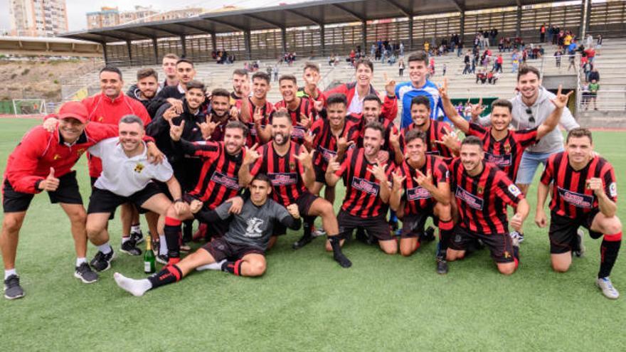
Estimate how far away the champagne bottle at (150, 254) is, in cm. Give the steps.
Endpoints: (149, 235), (149, 273)
Real size ≈ 37.1 cm
Apparent size = 273 - 235 = 38 px
Focal length ≈ 400 px
Depth = focal length · real size / apparent size = 400 · 37.1 / 38 = 390.5 cm
